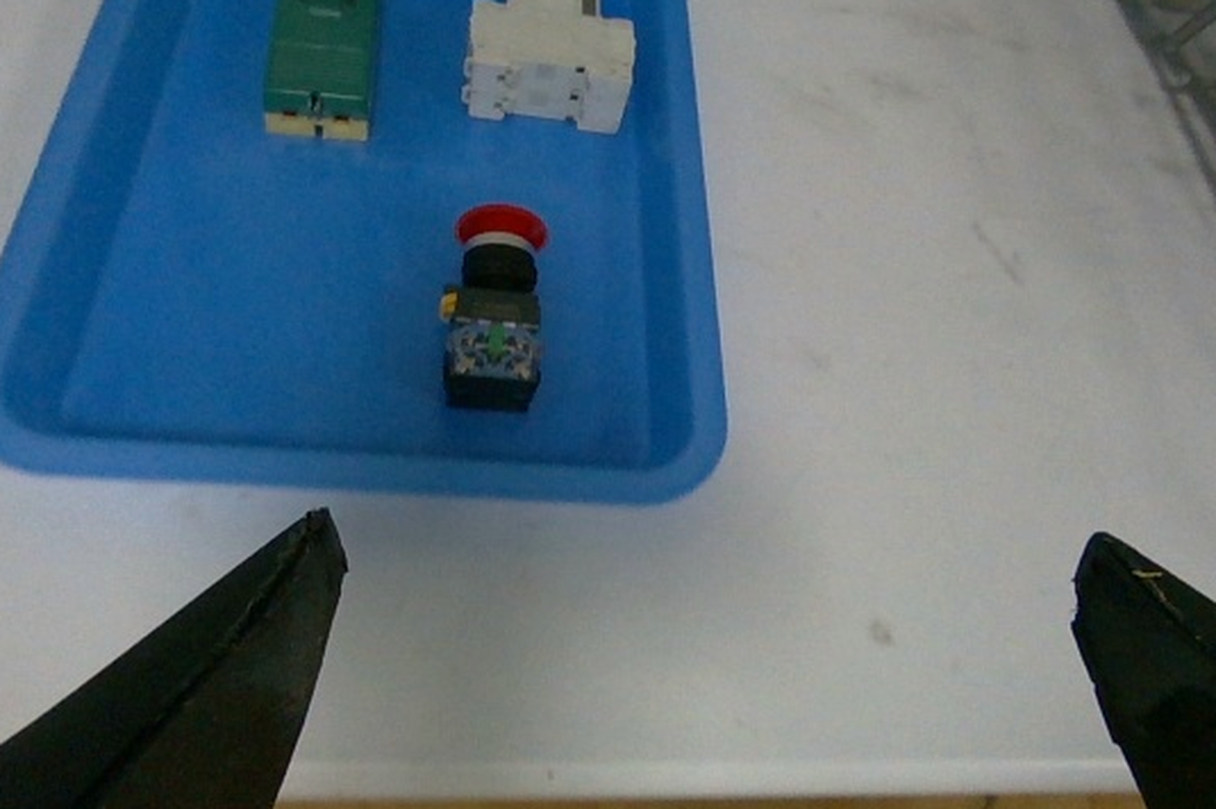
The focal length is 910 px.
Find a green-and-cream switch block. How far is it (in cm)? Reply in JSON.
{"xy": [323, 14], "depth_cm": 39.9}
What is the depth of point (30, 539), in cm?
29.9
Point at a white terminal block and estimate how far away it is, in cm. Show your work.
Position in the image: (548, 57)
Edge pixels: (469, 41), (634, 60)
Apparent span = √((634 − 469)² + (60 − 41)²) = 166 px
Real span ≈ 7.5 cm
Depth = focal length × real span / apparent span = 910 × 7.5 / 166 = 41.1 cm
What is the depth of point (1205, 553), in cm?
40.4
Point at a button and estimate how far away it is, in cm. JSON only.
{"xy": [496, 310], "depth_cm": 34.3}
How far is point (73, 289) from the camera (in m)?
0.331
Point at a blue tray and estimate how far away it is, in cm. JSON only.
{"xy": [162, 323], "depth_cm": 34.6}
